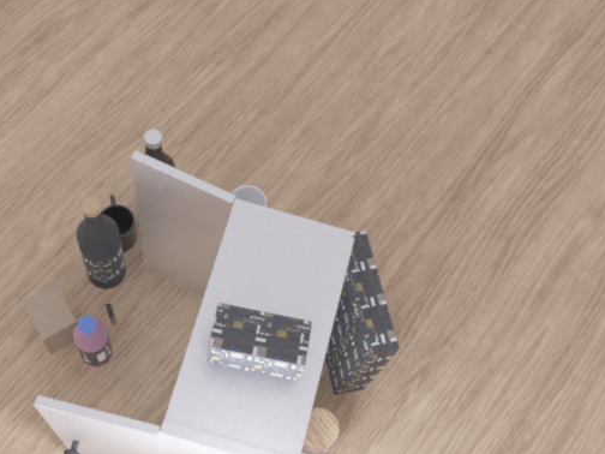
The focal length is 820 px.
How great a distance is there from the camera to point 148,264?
5.192 ft

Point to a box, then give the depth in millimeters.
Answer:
(52, 318), 1452 millimeters

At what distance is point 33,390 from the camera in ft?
4.880

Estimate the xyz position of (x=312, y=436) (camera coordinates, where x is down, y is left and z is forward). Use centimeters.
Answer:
(35.6, -1.7, 138.1)

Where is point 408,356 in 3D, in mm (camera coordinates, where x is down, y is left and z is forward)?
(254, -208, 1617)

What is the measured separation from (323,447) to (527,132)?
89.5 cm

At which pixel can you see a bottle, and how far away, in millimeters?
[93, 341], 1396 millimeters

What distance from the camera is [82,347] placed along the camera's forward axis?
1.405 m

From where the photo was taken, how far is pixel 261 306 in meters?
1.135

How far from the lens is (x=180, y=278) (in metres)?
1.569

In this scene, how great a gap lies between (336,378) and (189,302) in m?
0.327

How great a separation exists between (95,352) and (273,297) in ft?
1.480

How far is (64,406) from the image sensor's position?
1041 mm

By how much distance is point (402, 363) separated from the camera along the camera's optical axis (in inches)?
63.34

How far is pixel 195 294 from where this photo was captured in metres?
1.609
